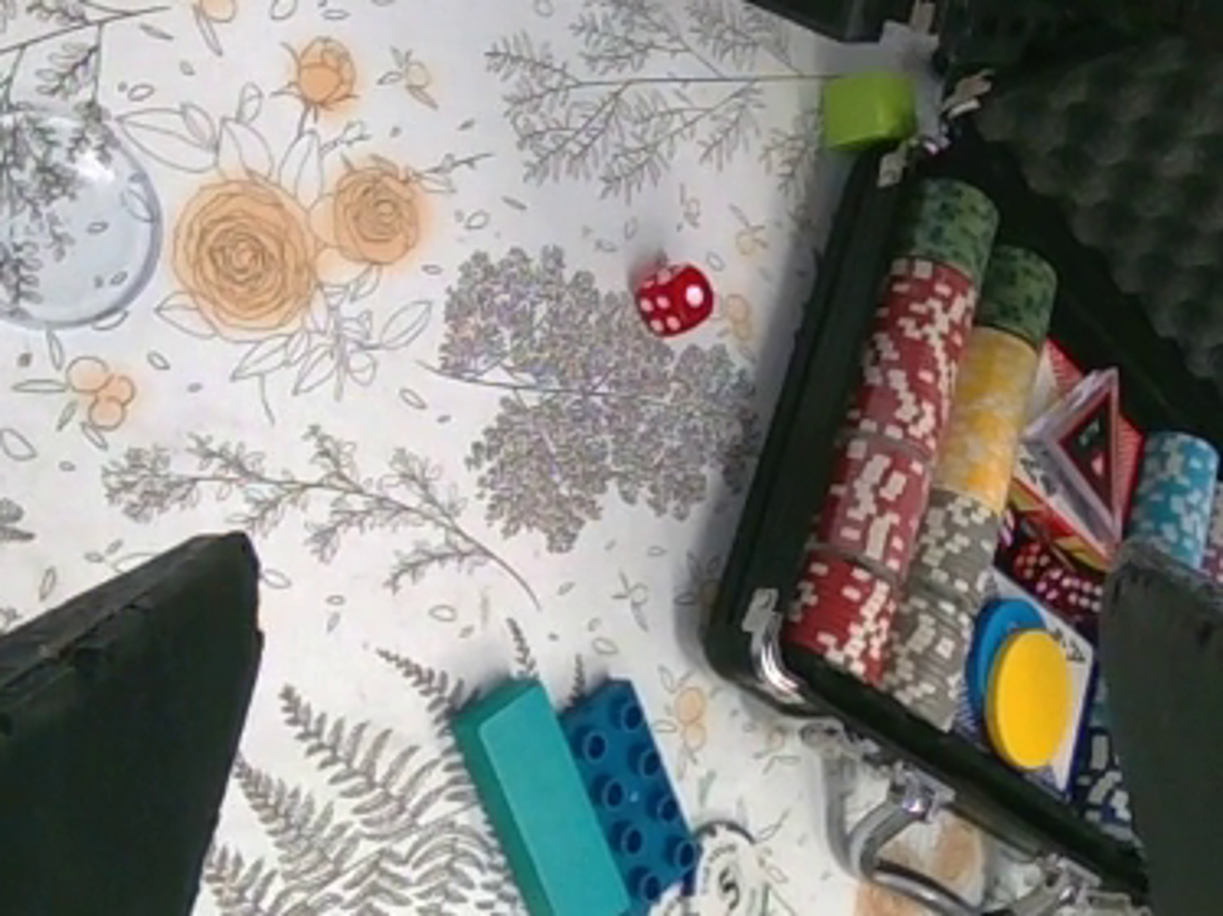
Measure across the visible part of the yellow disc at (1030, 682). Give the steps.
Physical size ≈ 5.0 cm
Edges: (1030, 629), (1030, 767)
Apparent size = 767 - 629 = 138 px
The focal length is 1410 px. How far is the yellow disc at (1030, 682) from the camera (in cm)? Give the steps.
Depth = focal length × physical size / apparent size = 1410 × 5.0 / 138 = 51.1 cm
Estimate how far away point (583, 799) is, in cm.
40.0
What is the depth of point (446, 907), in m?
0.379
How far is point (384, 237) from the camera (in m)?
0.384
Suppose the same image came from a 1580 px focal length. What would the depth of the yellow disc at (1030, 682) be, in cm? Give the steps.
Depth = focal length × physical size / apparent size = 1580 × 5.0 / 138 = 57.2 cm
